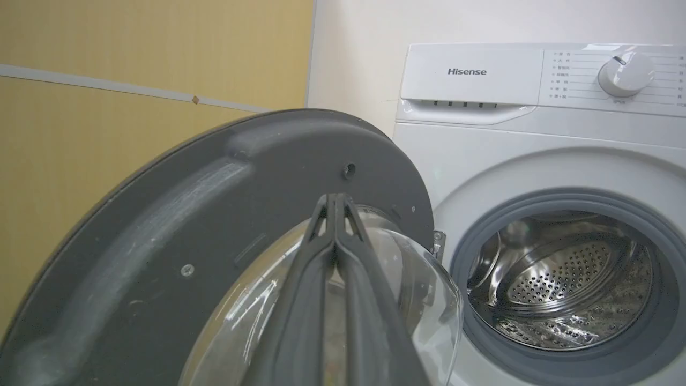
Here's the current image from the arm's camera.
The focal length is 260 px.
(1) What depth does the camera see the point at <500, 83> at? A rough figure will do. Tell me briefly.
Solution: About 0.36 meters from the camera.
(2) Estimate the distance that separates the point at <471, 164> and the point at <500, 83>. A rough figure will do. Answer in a sentence.
Solution: The distance is about 0.12 meters.
(3) What's the depth to the point at <424, 61>? A rough figure will do. Answer in a sentence.
Solution: Its depth is about 0.40 meters.
